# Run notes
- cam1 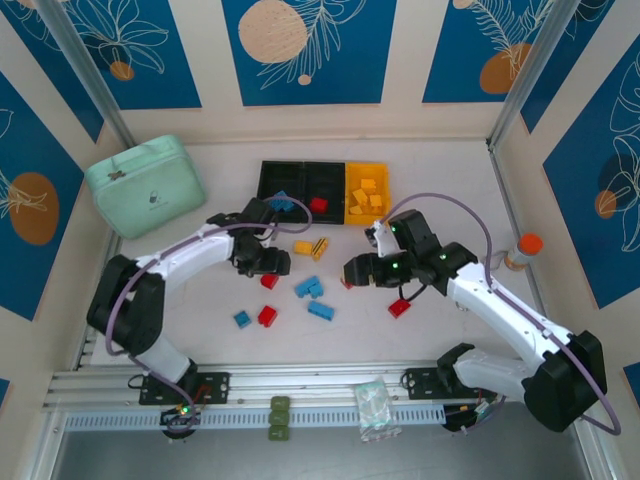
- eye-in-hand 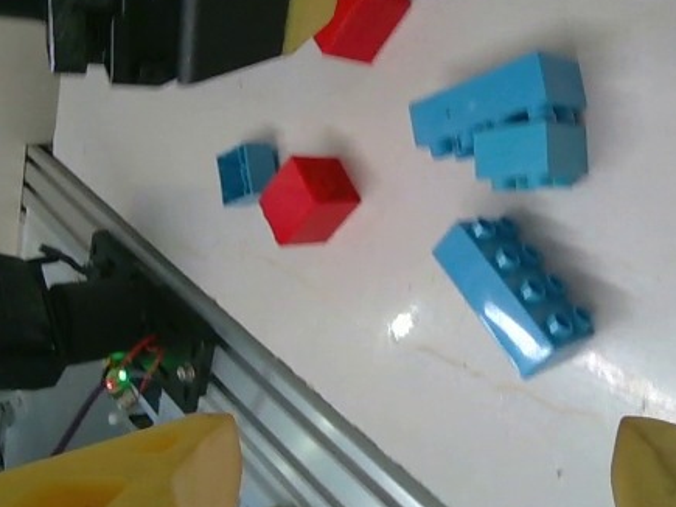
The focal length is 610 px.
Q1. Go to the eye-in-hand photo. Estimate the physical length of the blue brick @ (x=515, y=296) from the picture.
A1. 6.1 centimeters

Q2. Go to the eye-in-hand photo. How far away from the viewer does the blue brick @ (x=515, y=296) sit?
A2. 22.5 centimeters

